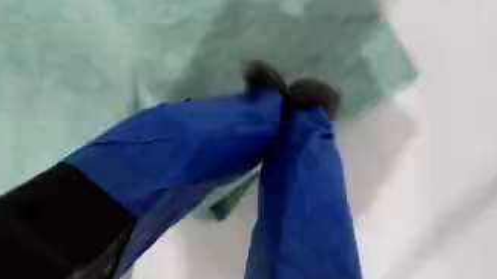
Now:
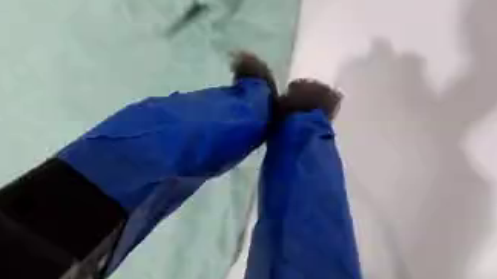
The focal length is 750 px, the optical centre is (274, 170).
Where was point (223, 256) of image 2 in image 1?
out of view
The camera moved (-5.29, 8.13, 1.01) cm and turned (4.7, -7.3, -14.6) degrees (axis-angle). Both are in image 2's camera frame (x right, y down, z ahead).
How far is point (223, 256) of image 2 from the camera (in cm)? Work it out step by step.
Match in image 1: out of view, so can't triangulate
Depth by eye ≈ 32.5 cm
